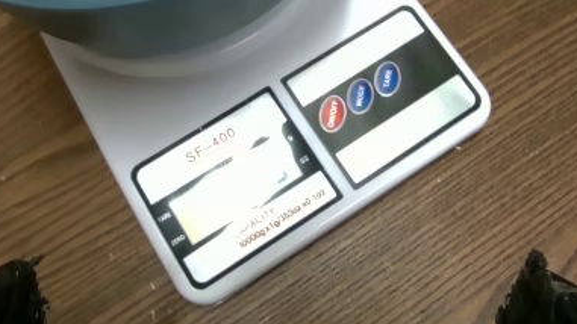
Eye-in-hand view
1. So if I just push forward from here, do I pass within 3.8 centimetres of the scale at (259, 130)?
yes
2. Is the button at (333, 106) to the gripper's left or to its right?
right
3. In the approach direction, what's the distance between the fingertips and the scale? No need to be exact. Say it as you would aloud.
eleven centimetres
4. How much distance separates the camera from the button at (333, 106)? No need to be exact. Say it as you would aloud.
twenty-one centimetres
